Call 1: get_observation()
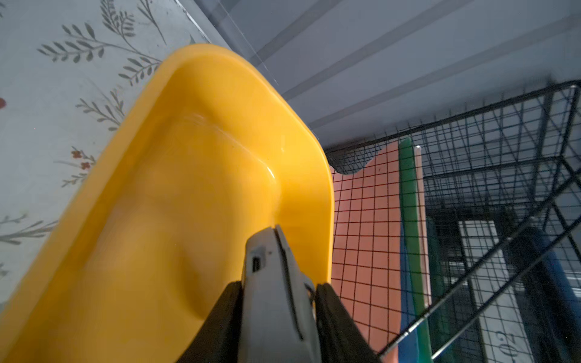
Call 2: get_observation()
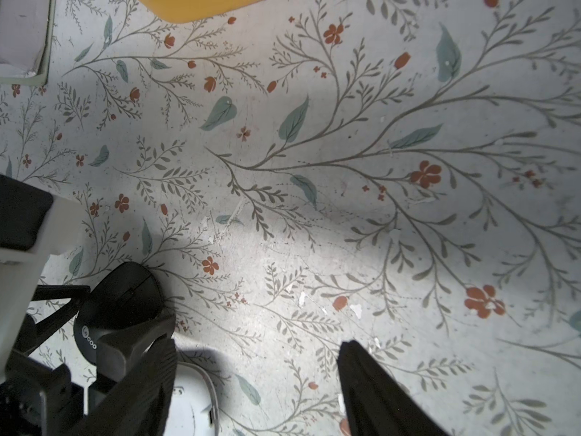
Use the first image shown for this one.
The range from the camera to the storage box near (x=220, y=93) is 5.5 inches.
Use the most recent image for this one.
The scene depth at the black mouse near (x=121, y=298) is 7.3 inches.
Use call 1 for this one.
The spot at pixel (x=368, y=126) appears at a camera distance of 10.1 inches.
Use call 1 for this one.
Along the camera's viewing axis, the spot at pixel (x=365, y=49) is 7.7 inches out.
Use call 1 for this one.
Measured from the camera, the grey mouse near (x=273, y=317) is 2.4 inches away.
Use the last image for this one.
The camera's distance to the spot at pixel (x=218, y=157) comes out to 7.6 inches.
